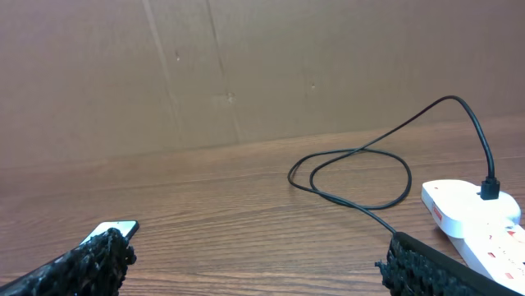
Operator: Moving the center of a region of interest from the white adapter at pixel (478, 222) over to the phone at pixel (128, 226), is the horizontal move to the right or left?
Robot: left
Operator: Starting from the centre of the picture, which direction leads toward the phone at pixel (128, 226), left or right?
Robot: left
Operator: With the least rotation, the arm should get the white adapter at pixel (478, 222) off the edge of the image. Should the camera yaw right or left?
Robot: left
